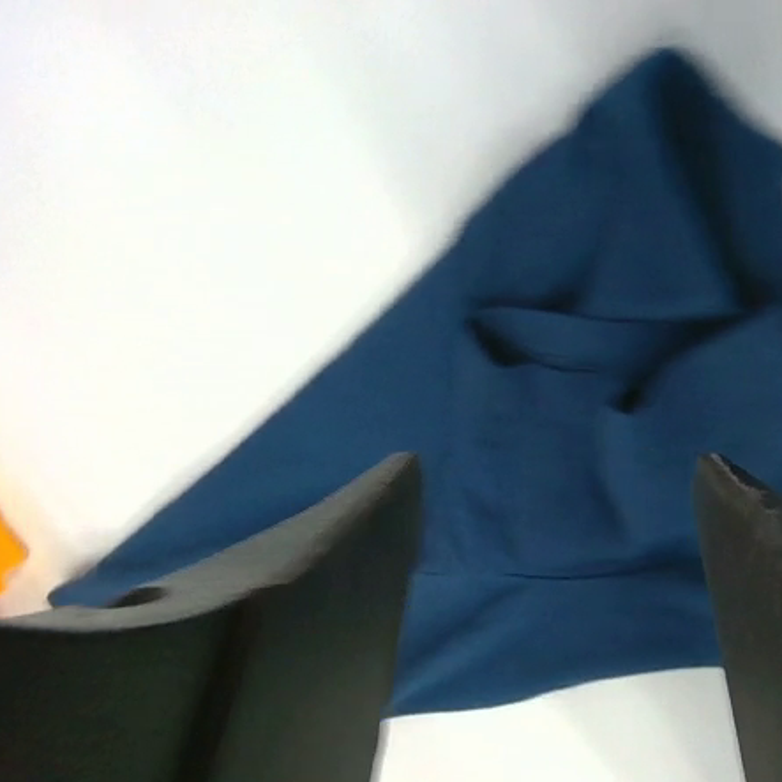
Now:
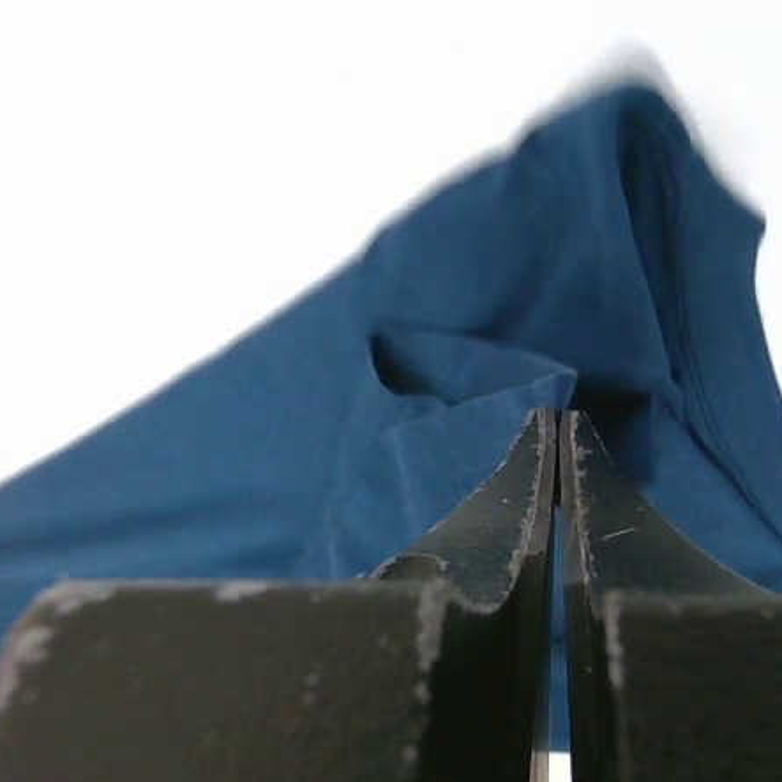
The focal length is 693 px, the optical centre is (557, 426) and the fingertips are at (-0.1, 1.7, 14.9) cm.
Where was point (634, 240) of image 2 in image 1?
[686, 188]
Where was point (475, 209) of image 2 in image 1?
[545, 186]
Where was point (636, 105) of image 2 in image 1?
[670, 68]
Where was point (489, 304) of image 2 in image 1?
[569, 266]
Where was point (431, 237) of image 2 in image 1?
[511, 217]
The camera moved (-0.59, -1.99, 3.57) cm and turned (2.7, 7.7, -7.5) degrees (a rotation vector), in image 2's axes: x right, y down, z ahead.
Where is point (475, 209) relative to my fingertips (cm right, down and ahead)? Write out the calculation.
In image 1: (545, 186)
Lens distortion: small
Corrected for the turn = (545, 186) rotated by (-2.7, -7.7, 7.5) degrees = (482, 215)
Parallax in x = 482 - 475 = 7 px, too small to triangulate
Depth by eye ≈ 22.6 cm
Right of the camera = (x - centre x) · depth / focal length = (475 - 557) · 22.6 / 693 = -2.7 cm
Down from the camera = (y - centre y) · depth / focal length = (209 - 426) · 22.6 / 693 = -7.1 cm
From the fingertips = (right, down, depth) - fingertips = (-2.7, -7.1, 22.6) - (-0.1, 1.7, 14.9) = (-2.6, -8.8, 7.7) cm
Would closing now pinch that exact spot? no
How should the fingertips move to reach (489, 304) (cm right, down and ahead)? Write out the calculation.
In image 1: (569, 266)
Lens distortion: small
Corrected for the turn = (569, 266) rotated by (-2.7, -7.7, 7.5) degrees = (495, 296)
Parallax in y = 296 - 304 = -8 px, too small to triangulate
Depth by eye ≈ 23.1 cm
Right of the camera = (x - centre x) · depth / focal length = (489 - 557) · 23.1 / 693 = -2.3 cm
Down from the camera = (y - centre y) · depth / focal length = (304 - 426) · 23.1 / 693 = -4.1 cm
From the fingertips = (right, down, depth) - fingertips = (-2.3, -4.1, 23.1) - (-0.1, 1.7, 14.9) = (-2.2, -5.8, 8.2) cm
Would closing now pinch that exact spot? no
